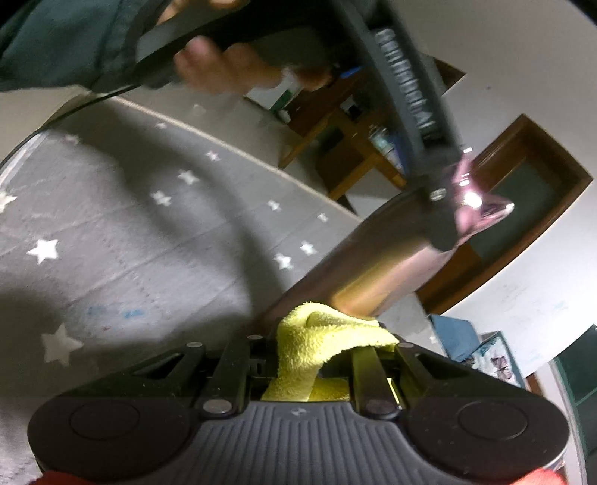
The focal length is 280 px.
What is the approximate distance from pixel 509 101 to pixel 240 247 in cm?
274.9

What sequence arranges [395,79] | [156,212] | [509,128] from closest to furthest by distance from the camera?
[395,79]
[156,212]
[509,128]

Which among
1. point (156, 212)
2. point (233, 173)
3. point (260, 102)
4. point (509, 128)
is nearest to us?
point (156, 212)

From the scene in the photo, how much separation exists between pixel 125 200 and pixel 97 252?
6.0cm

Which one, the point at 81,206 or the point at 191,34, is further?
the point at 81,206

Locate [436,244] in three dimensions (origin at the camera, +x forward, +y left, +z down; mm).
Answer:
(144, -78, -8)

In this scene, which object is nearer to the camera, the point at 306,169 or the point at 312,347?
the point at 312,347

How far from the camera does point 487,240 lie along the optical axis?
74.52 inches

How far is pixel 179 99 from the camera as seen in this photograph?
1945 mm

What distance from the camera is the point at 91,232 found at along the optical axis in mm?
151

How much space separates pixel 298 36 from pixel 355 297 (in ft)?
0.515

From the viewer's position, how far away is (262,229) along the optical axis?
30.6cm

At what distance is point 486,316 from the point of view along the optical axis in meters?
1.608

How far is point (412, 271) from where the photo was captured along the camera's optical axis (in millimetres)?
160

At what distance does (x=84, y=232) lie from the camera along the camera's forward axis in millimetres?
147

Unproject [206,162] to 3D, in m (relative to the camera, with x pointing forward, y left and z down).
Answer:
(0.312, 0.113, -0.118)

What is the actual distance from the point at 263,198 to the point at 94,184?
21.9 cm

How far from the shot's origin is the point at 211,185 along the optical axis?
291mm

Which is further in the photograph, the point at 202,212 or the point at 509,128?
the point at 509,128

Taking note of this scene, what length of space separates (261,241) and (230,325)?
11.6 centimetres

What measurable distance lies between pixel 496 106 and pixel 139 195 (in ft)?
9.092

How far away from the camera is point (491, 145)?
1.748 meters

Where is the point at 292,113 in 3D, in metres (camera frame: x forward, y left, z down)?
(3.864, 0.092, -2.238)
